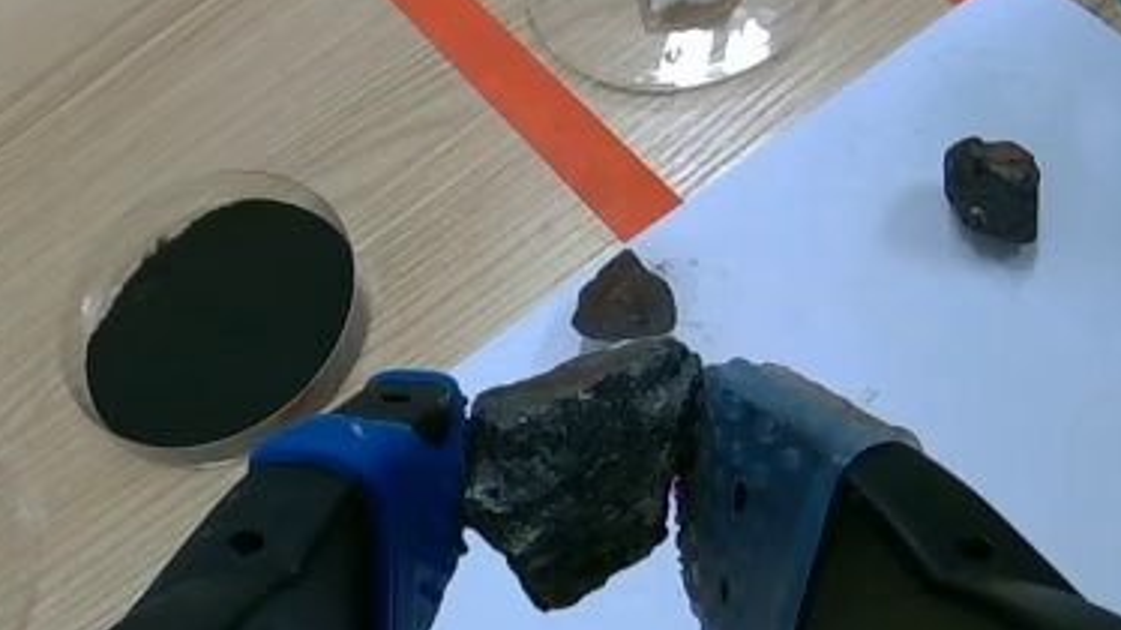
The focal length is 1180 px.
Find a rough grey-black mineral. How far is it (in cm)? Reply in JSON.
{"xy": [573, 448], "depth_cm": 13.1}
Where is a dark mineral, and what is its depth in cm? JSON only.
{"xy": [627, 304], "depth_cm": 29.2}
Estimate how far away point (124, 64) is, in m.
0.391
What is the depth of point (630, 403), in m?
0.130
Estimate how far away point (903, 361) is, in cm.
28.5
